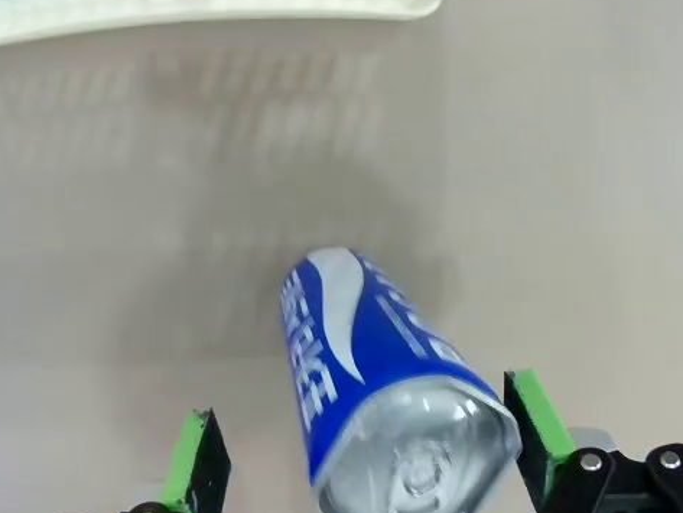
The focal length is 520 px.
1. does the blue can at x=380, y=385 exceed 6 inches in distance from the camera
True or false?
False.
2. Which of pixel x=361, y=364 and pixel x=299, y=169 is at the greater distance from the camera?
pixel x=299, y=169
3. How much distance separates the camera from pixel x=10, y=412? Measure in inches. Roughly is fine.
9
4. Looking at this photo, what's the depth of pixel x=347, y=247? Measure in inches. Roughly is fine.
9
5. Nearer to camera: pixel x=663, y=233, or pixel x=329, y=110?
pixel x=329, y=110
6. Find the distance between pixel x=455, y=312 and the camera. Measure in inches. Roughly is fine.
10
